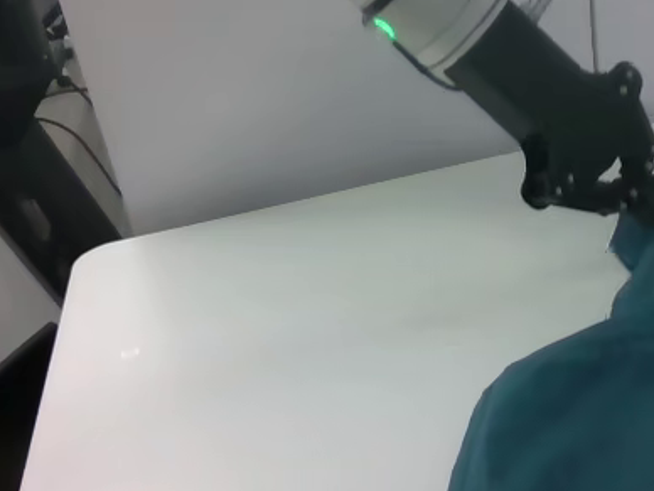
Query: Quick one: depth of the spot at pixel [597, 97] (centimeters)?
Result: 54.0 cm
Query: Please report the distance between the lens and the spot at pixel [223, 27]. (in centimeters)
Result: 77.1 cm
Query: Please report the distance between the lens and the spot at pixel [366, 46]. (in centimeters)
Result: 78.3 cm
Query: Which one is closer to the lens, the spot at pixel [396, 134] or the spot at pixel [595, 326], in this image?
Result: the spot at pixel [595, 326]
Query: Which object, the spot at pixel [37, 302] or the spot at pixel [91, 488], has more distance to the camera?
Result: the spot at pixel [37, 302]
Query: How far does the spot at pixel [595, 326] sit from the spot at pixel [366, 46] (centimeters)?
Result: 31.0 cm
